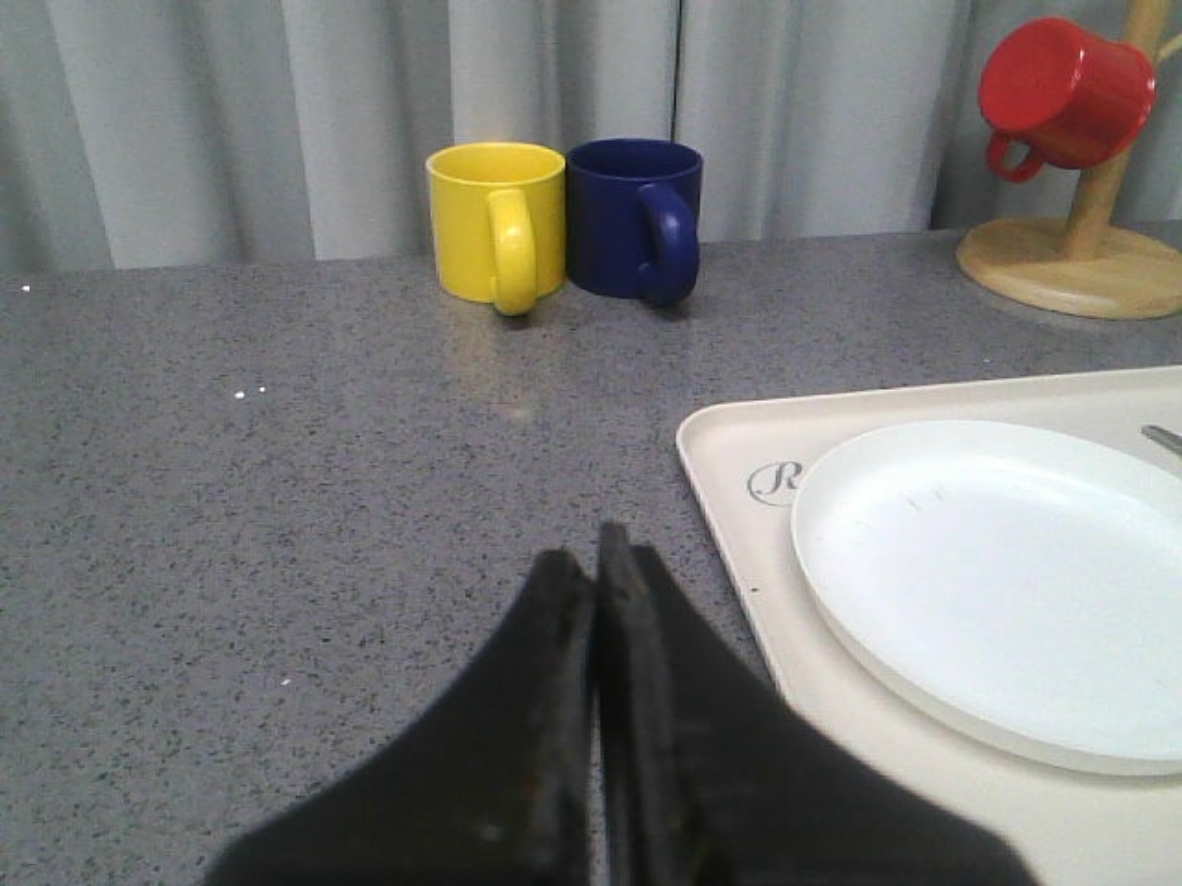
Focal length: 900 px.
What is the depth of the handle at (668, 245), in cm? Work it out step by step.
Real size ~ 7.1 cm
Endpoints: (667, 305), (670, 187)
Apparent size = sqrt((670 - 667)**2 + (305 - 187)**2) = 118 px
Depth = focal length * real size / apparent size = 900 * 7.1 / 118 = 54.2 cm
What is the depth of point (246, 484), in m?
0.419
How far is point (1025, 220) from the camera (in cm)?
67.4
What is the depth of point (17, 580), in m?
0.365
